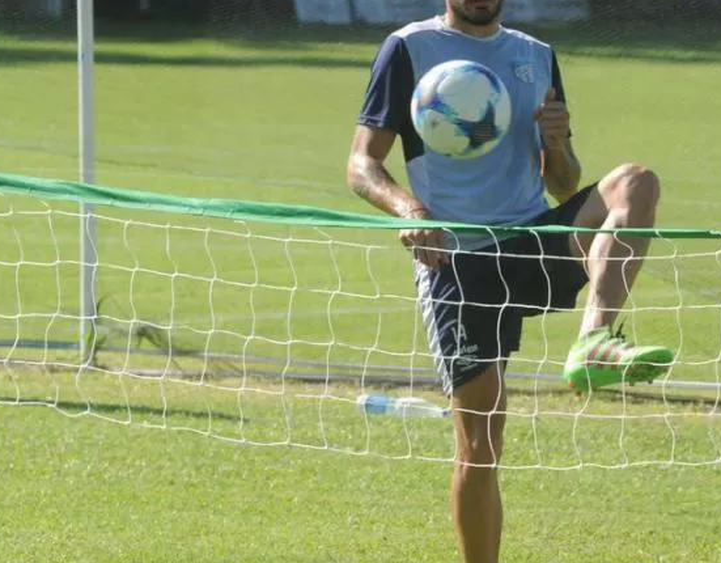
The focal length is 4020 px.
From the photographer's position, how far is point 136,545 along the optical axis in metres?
14.6

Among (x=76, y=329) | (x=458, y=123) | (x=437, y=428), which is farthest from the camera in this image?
(x=76, y=329)

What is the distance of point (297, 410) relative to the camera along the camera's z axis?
19545mm

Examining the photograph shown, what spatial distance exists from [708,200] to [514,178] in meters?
9.85

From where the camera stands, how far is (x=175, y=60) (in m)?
23.5

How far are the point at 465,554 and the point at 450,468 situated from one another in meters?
5.20

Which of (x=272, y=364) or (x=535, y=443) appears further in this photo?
(x=272, y=364)

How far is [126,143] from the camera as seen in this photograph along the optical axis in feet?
87.1

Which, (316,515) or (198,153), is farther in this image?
(198,153)

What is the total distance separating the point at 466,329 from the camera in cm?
1169

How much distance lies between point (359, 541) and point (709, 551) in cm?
128

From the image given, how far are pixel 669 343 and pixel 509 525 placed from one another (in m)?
7.17

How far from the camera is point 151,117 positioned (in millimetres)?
24366

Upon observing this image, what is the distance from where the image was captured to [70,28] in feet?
74.8

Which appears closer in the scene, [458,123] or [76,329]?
[458,123]

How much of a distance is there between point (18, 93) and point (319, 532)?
31.3ft

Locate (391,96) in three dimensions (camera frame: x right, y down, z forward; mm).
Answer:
(94, -553, 12010)

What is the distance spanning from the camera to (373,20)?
2233 centimetres

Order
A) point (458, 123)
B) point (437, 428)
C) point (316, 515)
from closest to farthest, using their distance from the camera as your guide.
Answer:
point (458, 123) → point (316, 515) → point (437, 428)

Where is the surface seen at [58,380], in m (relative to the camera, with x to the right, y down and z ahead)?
(-1.55, 0.51, 20.68)

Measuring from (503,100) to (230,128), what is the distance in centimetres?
1229

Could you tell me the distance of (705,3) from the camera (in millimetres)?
20777

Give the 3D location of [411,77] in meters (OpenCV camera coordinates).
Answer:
(0.15, -0.61, 11.98)
